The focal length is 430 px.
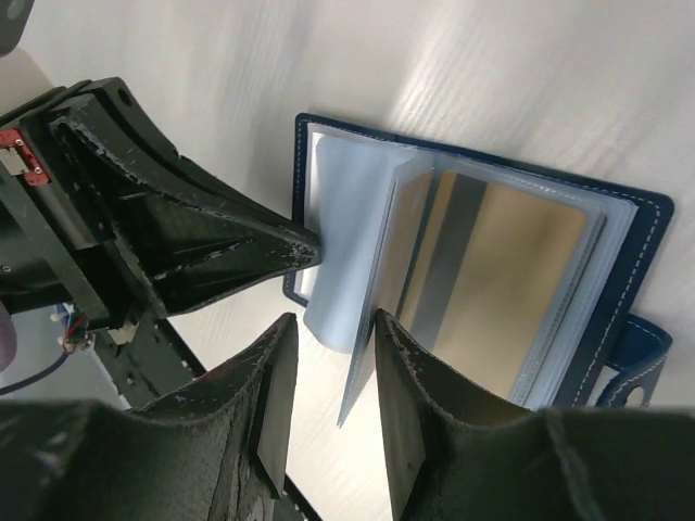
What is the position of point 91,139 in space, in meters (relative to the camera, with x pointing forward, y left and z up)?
(0.150, 0.091, 0.045)

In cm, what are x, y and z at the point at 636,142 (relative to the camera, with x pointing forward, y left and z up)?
(13.5, -9.3, 3.9)

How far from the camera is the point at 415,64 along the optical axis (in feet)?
0.57

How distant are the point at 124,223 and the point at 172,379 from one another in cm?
21.9

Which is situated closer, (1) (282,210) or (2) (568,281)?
(2) (568,281)

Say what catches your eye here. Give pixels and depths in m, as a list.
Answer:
- credit card [521,282]: 0.162 m

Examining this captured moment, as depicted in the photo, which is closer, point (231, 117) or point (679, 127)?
point (679, 127)

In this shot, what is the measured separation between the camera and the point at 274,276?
20.6 centimetres

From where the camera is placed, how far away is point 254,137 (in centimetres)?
24.2

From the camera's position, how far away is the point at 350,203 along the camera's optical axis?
193 millimetres

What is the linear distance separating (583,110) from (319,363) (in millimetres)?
177

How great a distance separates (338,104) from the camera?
0.665 ft

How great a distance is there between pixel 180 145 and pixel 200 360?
160 mm

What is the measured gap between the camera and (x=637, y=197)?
136mm

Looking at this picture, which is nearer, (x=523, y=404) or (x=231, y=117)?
(x=523, y=404)

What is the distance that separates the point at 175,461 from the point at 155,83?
30.8 centimetres

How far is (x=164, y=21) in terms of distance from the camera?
10.72 inches

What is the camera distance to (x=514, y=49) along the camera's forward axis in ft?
0.50
